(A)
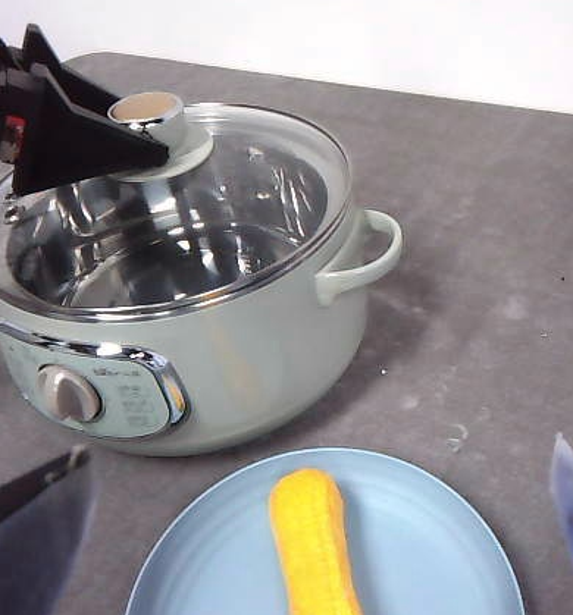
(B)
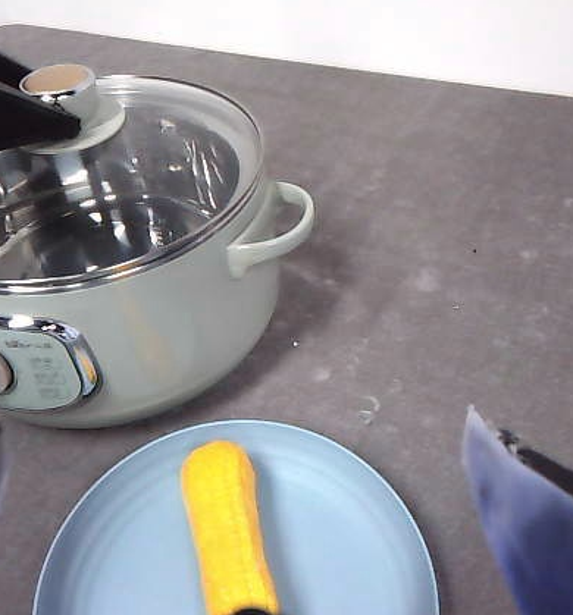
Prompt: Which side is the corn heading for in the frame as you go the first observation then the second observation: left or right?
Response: Left

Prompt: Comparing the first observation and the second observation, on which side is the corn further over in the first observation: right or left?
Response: Right

